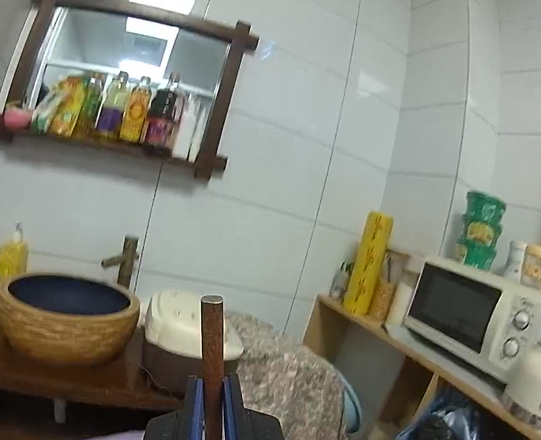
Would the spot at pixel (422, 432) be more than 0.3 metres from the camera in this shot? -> Yes
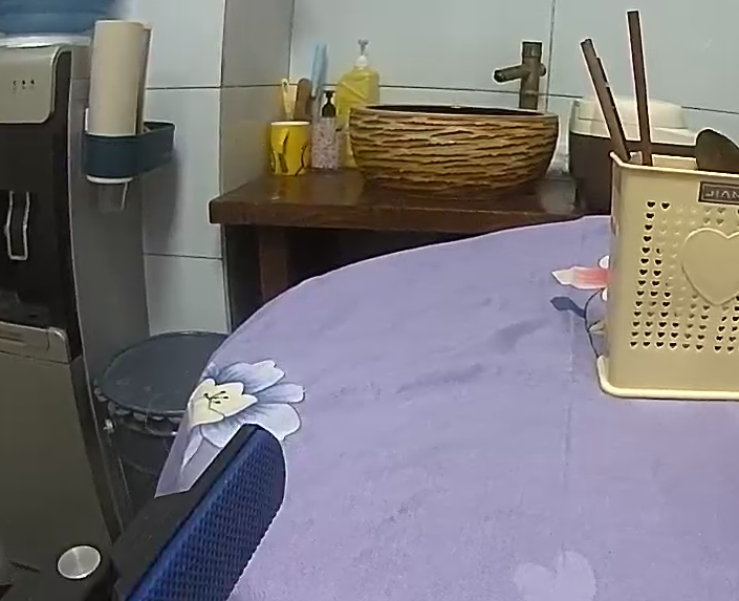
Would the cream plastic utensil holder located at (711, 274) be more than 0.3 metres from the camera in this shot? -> Yes
